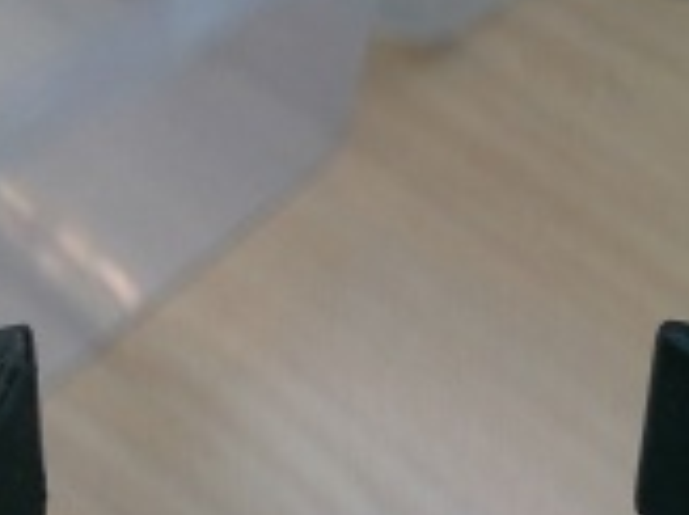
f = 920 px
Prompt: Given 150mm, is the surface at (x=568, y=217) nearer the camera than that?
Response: no

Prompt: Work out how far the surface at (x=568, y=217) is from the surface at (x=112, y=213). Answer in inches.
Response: approx 5.4in

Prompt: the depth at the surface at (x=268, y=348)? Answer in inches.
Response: About 9.6in.

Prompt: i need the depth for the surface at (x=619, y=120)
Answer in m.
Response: That's 0.322m.

